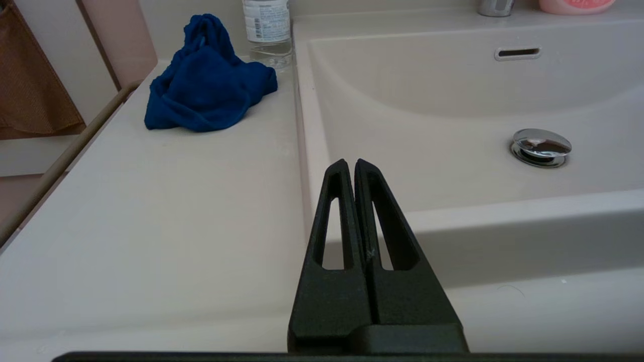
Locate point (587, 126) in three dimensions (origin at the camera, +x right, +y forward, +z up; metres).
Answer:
(0.362, 0.448, 0.080)

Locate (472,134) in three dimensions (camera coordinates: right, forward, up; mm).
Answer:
(206, 454, 69)

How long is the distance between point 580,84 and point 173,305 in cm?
57.8

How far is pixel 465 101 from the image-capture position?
1.546 ft

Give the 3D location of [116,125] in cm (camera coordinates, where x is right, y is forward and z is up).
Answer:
(-23.1, 36.5, 6.6)

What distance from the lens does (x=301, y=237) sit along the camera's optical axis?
9.40 inches

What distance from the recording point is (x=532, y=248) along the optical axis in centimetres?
18.0

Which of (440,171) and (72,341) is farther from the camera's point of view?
(440,171)

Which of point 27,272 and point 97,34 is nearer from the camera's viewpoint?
point 27,272

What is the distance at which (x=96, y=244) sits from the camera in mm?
238

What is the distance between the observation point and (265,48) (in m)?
0.473

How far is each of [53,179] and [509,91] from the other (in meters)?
0.578

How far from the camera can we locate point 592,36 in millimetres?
449

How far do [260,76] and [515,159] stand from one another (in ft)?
1.097

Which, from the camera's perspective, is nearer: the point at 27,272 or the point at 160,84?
the point at 27,272

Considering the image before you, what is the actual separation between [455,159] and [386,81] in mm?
141

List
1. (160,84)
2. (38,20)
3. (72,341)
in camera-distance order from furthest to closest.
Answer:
1. (38,20)
2. (160,84)
3. (72,341)

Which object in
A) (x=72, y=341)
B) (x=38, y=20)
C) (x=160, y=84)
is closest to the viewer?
(x=72, y=341)

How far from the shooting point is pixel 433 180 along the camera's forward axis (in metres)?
0.377

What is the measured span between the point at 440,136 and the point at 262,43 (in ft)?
0.926

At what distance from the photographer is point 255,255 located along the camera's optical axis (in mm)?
227

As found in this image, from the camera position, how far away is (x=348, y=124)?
0.418 meters

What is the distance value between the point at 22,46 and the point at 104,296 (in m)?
0.476
